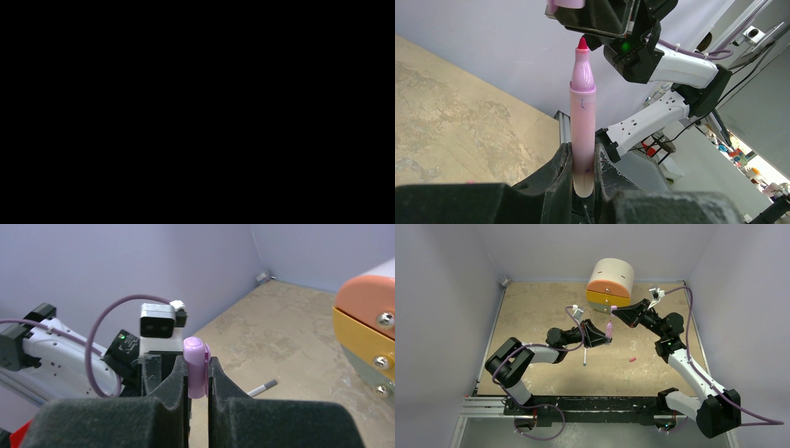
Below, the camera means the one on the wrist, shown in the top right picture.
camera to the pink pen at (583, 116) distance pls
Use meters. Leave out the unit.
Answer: 0.112
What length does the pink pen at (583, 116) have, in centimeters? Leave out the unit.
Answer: 9.9
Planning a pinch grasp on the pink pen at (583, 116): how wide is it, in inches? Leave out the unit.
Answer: 0.6
